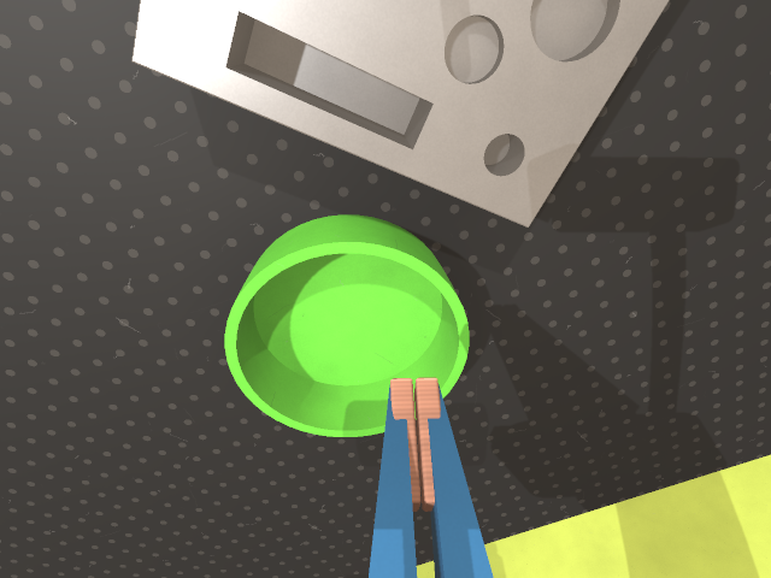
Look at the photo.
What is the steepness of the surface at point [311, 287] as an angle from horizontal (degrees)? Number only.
0

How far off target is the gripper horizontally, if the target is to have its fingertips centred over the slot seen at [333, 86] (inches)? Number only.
3

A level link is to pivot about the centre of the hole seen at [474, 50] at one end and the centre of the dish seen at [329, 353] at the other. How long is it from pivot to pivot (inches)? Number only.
5

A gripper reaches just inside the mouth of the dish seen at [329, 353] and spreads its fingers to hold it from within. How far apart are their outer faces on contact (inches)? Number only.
4

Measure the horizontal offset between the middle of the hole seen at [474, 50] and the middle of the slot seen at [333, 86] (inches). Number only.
2

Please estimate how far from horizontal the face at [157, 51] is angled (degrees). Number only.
0

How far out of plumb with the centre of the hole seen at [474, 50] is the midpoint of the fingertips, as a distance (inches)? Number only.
4

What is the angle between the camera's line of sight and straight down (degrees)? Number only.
30

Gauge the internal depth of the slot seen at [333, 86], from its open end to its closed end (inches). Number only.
1

